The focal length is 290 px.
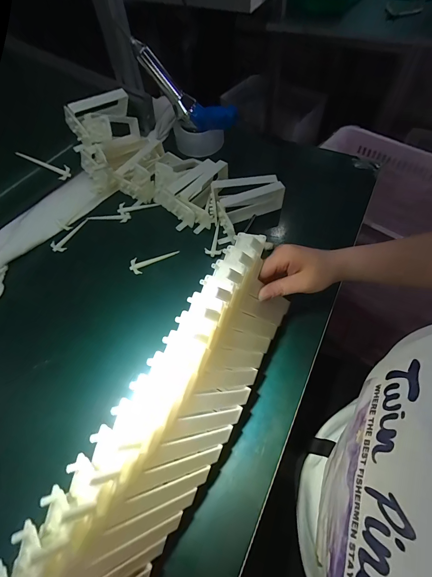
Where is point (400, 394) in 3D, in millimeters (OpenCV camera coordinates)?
(143, 82, 224)

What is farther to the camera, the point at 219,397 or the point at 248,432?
the point at 248,432

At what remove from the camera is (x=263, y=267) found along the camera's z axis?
1.127 feet

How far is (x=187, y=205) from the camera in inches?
20.40

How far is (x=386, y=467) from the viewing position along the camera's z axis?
0.21 meters

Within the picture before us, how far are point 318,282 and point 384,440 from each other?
0.18 meters

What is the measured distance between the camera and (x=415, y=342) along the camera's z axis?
24.6cm

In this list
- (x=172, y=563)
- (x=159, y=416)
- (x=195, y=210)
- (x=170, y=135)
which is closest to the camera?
(x=159, y=416)

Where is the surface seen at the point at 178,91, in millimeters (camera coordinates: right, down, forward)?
(-76, -397, 584)

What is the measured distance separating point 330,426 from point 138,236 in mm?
453

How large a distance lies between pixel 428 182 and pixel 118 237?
0.90 m

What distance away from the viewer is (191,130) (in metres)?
0.62

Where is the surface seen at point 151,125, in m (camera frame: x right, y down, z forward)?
(-0.147, -0.372, 0.662)

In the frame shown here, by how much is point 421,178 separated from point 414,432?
3.000ft

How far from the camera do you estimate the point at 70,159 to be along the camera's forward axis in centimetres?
56.3

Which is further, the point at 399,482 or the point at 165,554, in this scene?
the point at 165,554

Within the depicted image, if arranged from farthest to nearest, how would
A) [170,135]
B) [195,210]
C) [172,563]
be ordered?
1. [170,135]
2. [195,210]
3. [172,563]

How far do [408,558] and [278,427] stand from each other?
0.613 feet

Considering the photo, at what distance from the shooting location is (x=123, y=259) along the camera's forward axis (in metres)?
0.55

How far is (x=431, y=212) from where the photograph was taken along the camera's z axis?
0.90 metres

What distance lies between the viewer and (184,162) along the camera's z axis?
0.61m

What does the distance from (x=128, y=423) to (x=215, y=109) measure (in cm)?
59.3

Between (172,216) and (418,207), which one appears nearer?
(172,216)
